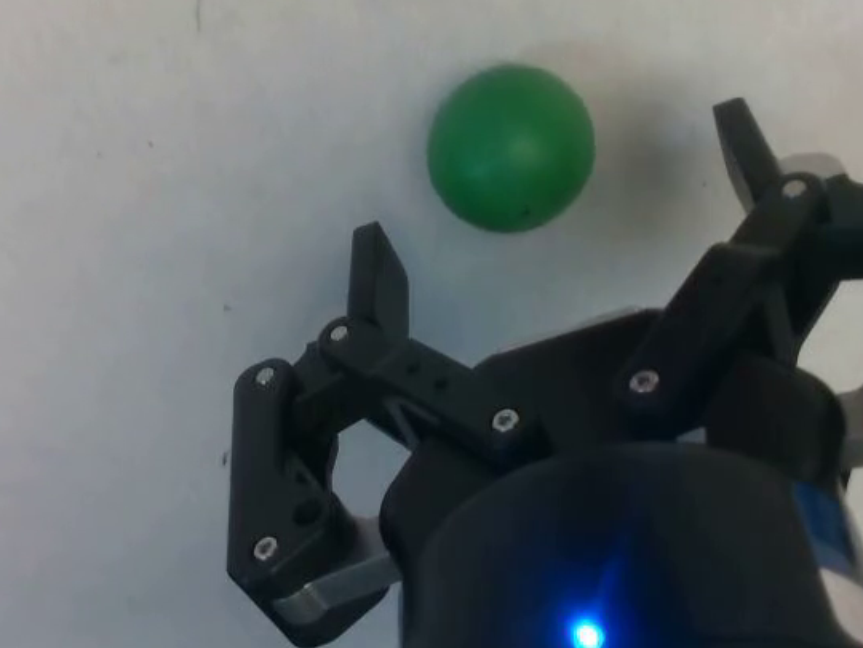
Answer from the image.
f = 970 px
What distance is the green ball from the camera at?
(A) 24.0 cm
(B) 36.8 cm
A
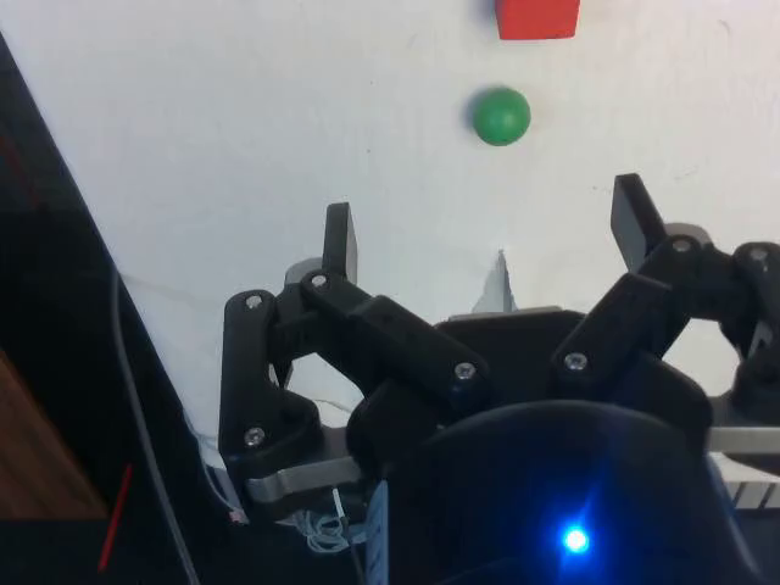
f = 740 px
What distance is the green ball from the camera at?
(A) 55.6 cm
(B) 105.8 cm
A
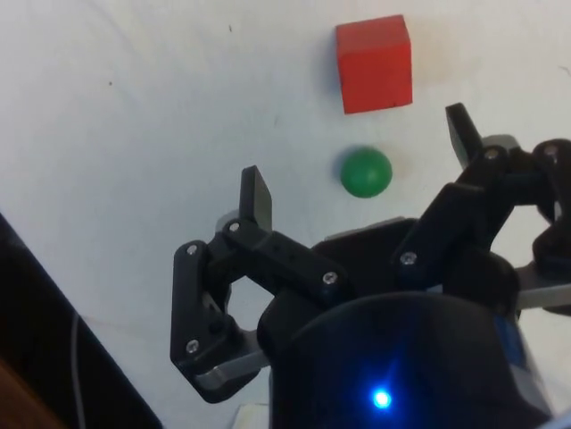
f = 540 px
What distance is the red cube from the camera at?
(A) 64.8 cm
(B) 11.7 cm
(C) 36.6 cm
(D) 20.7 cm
C
